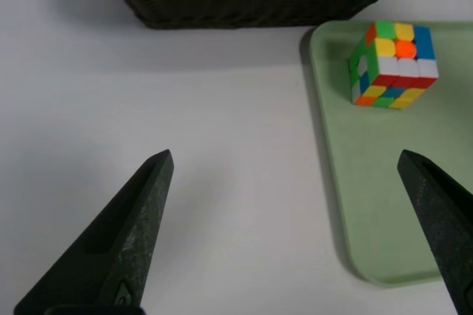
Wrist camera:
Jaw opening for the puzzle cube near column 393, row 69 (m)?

~0.082 metres.

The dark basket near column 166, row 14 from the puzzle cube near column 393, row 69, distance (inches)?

~8.3 inches.

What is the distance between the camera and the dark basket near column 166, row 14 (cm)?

~27.9 centimetres.

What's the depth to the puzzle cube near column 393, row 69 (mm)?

~257 millimetres.

